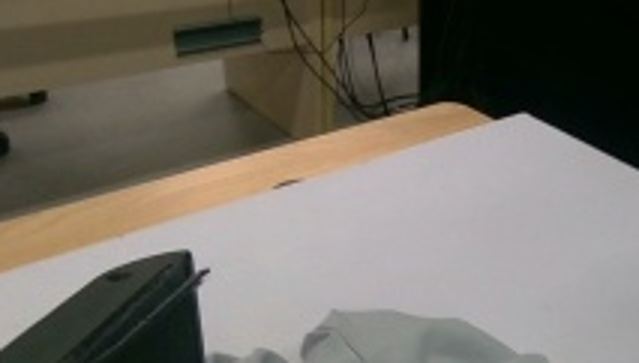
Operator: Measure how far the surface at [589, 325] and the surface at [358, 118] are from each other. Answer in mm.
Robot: 1455
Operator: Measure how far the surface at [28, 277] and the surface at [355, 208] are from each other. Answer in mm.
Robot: 216
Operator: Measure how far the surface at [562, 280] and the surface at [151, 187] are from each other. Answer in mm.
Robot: 340
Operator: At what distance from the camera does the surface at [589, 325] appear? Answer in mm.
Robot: 366
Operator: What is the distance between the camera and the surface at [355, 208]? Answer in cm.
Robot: 49.1
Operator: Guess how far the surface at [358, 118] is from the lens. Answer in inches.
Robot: 70.8
